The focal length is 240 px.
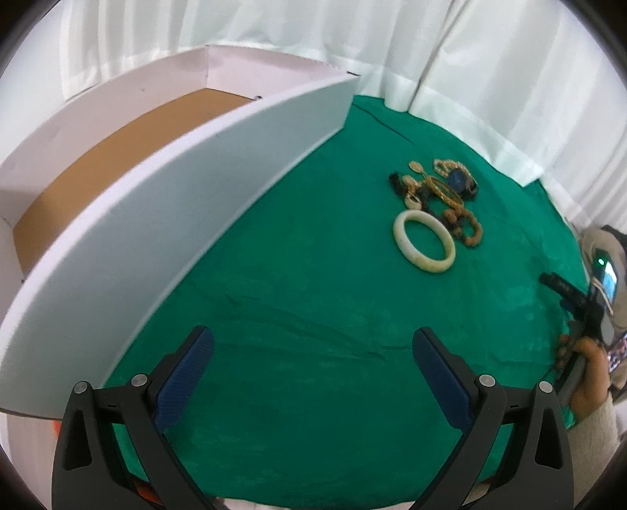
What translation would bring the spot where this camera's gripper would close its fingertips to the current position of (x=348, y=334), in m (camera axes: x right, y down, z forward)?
(0.027, 0.019, 0.037)

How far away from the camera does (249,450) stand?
0.366 feet

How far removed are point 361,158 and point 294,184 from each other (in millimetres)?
122

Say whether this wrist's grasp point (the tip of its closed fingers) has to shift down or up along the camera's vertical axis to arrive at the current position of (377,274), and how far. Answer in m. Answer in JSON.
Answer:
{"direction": "up", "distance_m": 0.022}

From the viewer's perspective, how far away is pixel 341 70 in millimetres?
268

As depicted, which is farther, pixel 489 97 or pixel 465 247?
pixel 489 97

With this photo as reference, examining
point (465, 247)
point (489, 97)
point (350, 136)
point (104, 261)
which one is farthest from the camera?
point (489, 97)

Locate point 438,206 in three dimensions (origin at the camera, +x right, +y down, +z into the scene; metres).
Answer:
(0.170, -0.072, 0.287)

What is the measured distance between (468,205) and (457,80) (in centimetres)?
36.9

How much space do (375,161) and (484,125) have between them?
1.391ft

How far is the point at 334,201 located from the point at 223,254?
4.96 inches

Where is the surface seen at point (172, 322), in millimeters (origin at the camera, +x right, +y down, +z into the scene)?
(-97, 44, 144)

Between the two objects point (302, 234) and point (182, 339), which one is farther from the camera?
point (302, 234)

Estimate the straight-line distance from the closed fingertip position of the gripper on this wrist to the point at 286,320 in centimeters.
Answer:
3.9

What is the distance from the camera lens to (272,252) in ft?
0.636

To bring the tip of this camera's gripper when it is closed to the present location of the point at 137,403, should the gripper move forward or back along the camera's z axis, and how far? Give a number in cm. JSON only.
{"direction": "back", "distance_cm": 8.1}

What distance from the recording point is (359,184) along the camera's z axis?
0.893 ft

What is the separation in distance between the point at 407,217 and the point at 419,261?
0.057 meters

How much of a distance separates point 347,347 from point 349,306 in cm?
3.3

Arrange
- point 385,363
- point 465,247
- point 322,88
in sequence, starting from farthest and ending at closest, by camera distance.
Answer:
point 465,247
point 322,88
point 385,363

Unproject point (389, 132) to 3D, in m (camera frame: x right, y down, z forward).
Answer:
(0.144, -0.234, 0.386)

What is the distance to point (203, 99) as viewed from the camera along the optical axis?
33.3 centimetres

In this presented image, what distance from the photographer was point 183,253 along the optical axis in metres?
0.153

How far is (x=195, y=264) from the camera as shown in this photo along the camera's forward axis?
17.2 cm

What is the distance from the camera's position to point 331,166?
0.280 m

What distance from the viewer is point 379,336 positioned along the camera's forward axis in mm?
172
